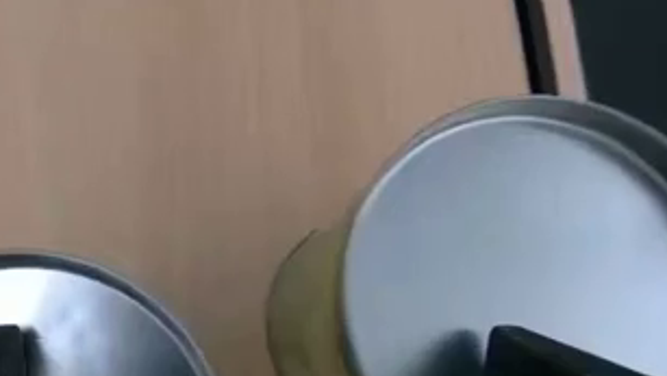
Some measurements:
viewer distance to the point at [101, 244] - 20 centimeters.
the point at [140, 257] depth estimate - 20 centimeters.
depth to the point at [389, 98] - 23 centimeters.
